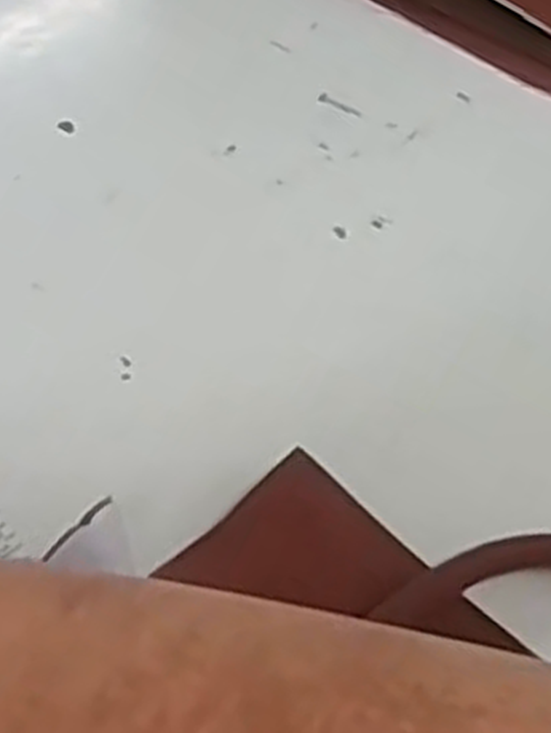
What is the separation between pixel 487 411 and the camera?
14.94 inches

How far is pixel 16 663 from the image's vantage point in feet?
0.685

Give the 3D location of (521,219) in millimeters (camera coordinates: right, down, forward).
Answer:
(99, -60, 431)

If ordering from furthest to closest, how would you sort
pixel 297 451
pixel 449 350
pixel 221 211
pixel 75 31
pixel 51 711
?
1. pixel 75 31
2. pixel 221 211
3. pixel 449 350
4. pixel 297 451
5. pixel 51 711

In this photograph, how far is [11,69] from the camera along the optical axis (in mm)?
490

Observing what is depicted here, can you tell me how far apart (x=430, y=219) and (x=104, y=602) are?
255 millimetres

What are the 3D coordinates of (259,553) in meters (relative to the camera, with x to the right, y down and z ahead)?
(-0.004, 0.056, 0.337)

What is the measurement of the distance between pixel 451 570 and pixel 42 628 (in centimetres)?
14.9

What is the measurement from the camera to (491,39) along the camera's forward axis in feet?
1.620

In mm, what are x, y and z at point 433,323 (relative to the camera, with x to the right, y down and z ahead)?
(59, -16, 400)

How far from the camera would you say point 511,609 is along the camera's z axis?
0.322 metres

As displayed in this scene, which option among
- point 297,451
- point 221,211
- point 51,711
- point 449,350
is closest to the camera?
point 51,711

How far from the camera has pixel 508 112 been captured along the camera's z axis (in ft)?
1.536

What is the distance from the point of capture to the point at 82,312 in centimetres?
41.0

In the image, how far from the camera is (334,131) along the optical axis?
1.515ft

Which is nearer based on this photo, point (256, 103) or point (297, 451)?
point (297, 451)

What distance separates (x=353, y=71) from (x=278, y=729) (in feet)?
1.158

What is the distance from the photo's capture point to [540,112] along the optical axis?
468 mm

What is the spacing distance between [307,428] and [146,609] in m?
0.155

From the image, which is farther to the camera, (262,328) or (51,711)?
(262,328)

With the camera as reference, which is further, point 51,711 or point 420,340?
point 420,340

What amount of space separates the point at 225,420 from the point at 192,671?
6.72 inches

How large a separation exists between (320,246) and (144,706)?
25.1 centimetres
